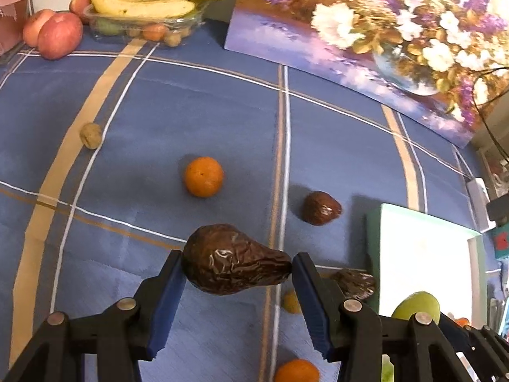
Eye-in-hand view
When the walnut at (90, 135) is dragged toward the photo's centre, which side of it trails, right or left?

left

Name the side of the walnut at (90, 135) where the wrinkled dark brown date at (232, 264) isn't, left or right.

left

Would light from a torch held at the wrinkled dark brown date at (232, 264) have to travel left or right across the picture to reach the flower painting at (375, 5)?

right

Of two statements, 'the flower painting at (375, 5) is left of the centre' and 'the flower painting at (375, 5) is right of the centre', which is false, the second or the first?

the first

